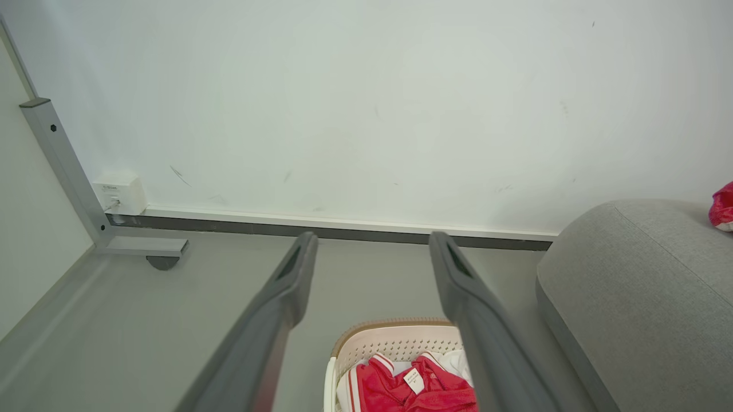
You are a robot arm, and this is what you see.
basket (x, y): <395, 344>
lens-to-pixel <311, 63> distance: 56.7 centimeters
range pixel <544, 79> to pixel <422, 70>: 27.1 centimeters
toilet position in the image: not visible
